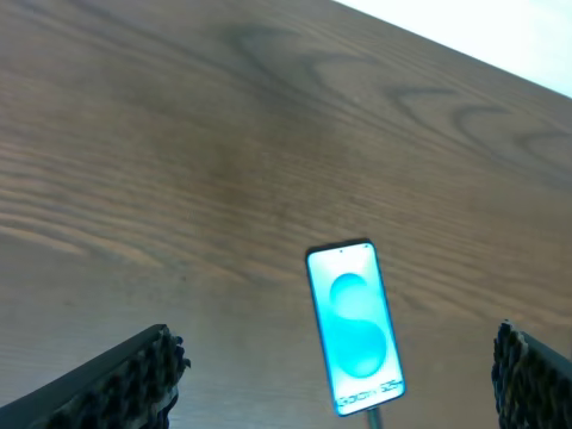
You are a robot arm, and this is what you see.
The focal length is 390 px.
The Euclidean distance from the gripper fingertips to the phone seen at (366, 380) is 30.7 cm.
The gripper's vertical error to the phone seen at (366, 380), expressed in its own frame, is 23.6 cm down.
